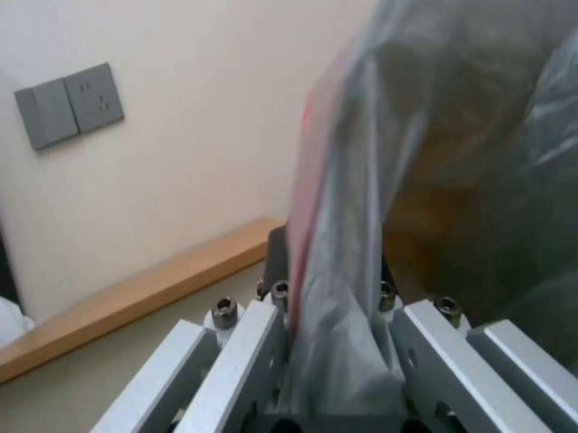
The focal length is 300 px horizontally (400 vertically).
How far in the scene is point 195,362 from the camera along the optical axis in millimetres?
82

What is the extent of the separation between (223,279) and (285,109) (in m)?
0.428

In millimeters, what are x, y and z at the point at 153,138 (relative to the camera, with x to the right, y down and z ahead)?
(-281, -121, 608)

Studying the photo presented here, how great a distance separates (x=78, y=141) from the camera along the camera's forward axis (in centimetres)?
57.8

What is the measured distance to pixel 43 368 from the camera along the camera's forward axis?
280 mm

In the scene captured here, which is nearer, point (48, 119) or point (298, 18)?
point (48, 119)

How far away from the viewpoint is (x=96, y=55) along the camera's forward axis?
58.1cm

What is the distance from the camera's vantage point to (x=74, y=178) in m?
0.579

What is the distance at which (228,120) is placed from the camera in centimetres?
63.8

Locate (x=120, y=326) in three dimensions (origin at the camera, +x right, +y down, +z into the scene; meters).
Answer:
(-0.169, 0.083, 0.291)

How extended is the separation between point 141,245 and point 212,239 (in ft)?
0.475

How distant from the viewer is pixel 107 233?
1.947 feet

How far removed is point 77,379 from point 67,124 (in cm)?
44.3

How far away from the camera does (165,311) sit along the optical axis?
0.983 ft

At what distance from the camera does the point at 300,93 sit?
2.195ft

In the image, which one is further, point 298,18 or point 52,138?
point 298,18

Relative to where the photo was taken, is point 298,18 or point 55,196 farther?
point 298,18

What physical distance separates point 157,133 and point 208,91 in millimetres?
124

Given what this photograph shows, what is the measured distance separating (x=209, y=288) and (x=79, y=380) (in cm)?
14.3

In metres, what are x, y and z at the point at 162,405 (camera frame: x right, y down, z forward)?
(-0.030, 0.033, 0.068)

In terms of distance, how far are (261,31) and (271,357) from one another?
65.6 centimetres
